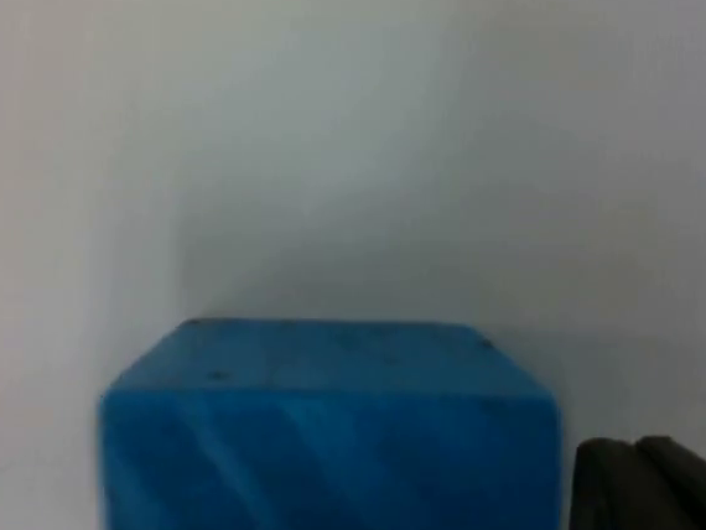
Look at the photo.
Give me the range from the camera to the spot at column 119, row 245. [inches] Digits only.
5.2
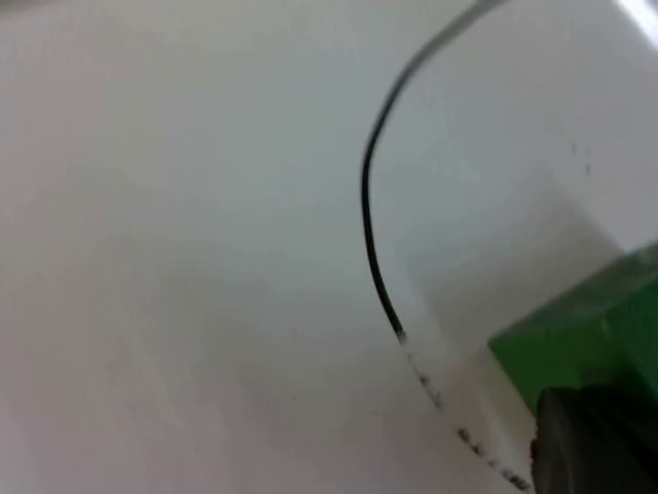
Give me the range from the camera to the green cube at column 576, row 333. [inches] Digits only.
4.9
